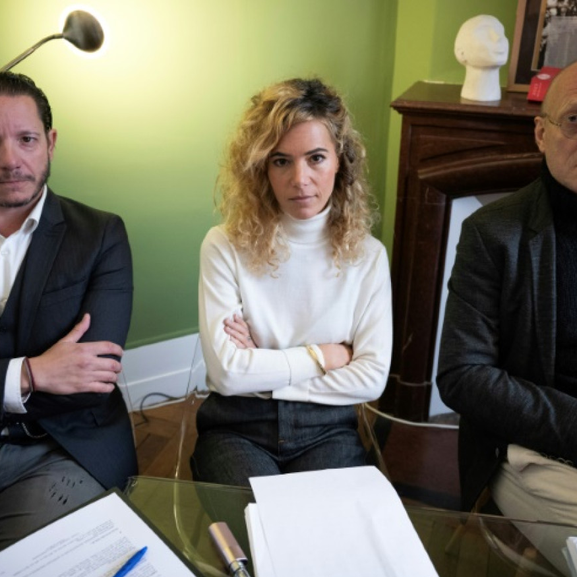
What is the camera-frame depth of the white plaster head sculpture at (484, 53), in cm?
185.7
